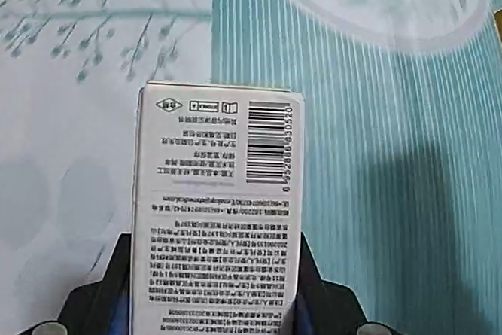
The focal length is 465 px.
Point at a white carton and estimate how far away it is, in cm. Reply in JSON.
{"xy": [218, 270], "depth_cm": 8.6}
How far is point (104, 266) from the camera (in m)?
0.198
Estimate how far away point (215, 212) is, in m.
0.087
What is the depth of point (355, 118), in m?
0.236
